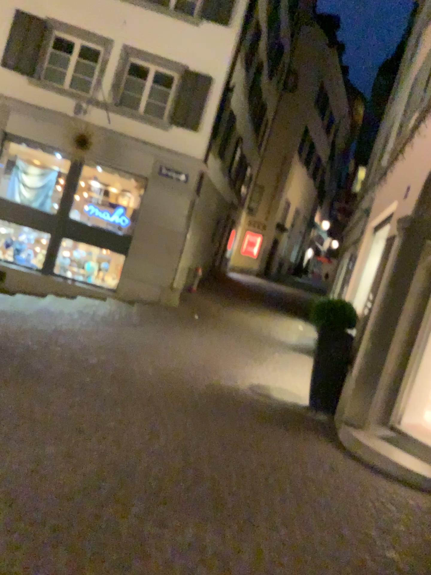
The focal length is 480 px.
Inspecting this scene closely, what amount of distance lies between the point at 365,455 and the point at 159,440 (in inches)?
80.7

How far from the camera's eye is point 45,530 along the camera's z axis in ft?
7.04

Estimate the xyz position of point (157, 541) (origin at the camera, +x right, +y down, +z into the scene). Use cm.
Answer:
(-28, 124, 230)

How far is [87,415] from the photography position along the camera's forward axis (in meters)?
3.85

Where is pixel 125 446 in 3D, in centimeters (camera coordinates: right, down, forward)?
(-63, 117, 339)

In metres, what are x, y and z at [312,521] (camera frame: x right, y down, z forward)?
(0.59, 1.45, 2.91)

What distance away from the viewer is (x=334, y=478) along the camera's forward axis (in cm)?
380

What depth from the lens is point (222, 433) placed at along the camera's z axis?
4.22 meters

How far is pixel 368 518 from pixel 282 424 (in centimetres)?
183

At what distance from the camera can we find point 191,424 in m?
4.26

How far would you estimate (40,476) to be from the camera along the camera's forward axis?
266 cm

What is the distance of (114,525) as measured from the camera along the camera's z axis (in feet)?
7.68

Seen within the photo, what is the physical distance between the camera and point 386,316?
16.3ft

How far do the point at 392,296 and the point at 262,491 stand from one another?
8.50 feet

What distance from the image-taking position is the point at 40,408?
376cm
